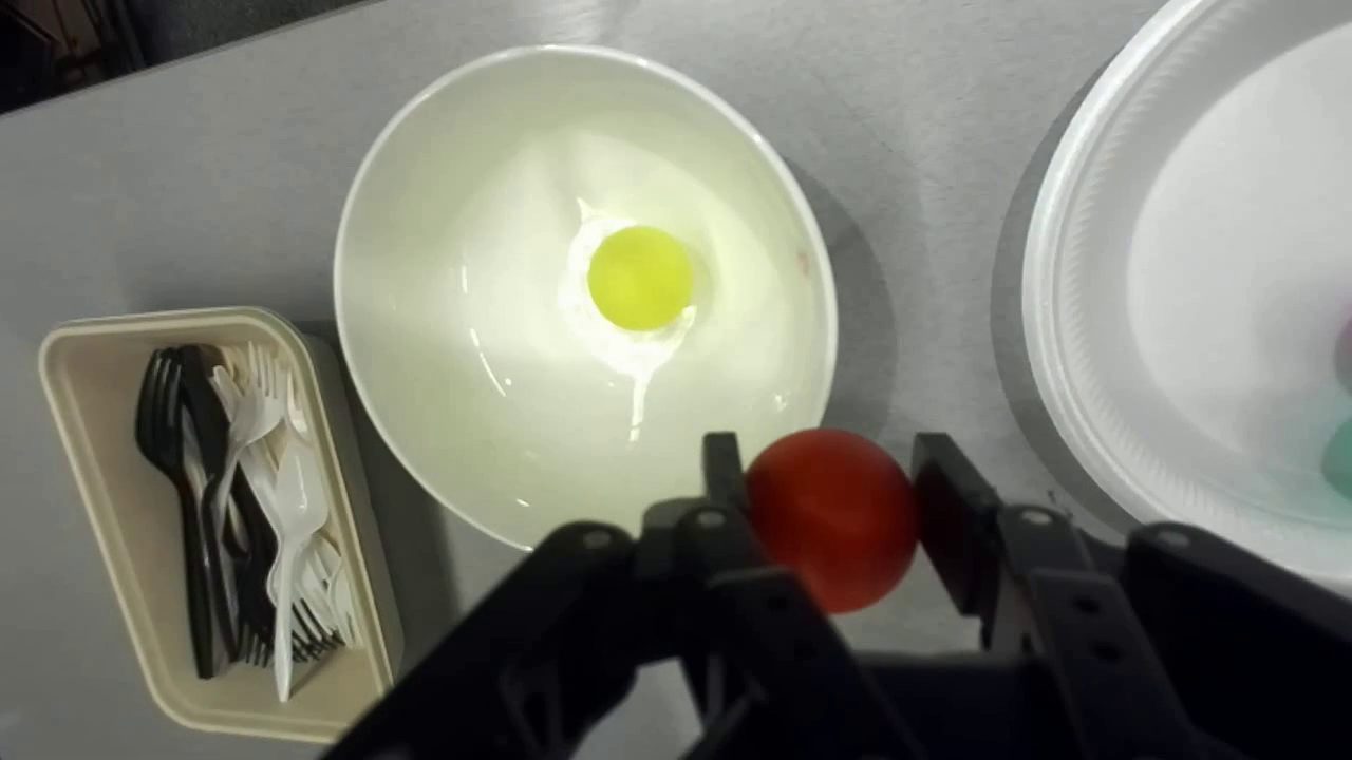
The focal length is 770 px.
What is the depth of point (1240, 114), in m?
0.25
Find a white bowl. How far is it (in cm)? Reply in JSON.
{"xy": [474, 265], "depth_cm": 32.2}
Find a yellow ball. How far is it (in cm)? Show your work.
Pixel: (640, 279)
Edges: (586, 279), (693, 279)
Size in the image = 693 − 586 = 107 px
True size ≈ 4.0 cm
Distance = focal length × true size / size in the image = 770 × 4.0 / 107 = 28.8 cm
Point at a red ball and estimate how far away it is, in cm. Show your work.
Pixel: (836, 529)
Edges: (770, 447), (901, 578)
Size in the image = √((901 − 770)² + (578 − 447)²) = 185 px
True size ≈ 3.8 cm
Distance = focal length × true size / size in the image = 770 × 3.8 / 185 = 15.8 cm
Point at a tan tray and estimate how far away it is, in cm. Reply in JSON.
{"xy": [136, 570], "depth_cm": 40.4}
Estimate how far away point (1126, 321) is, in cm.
28.1
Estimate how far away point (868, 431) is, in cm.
32.6
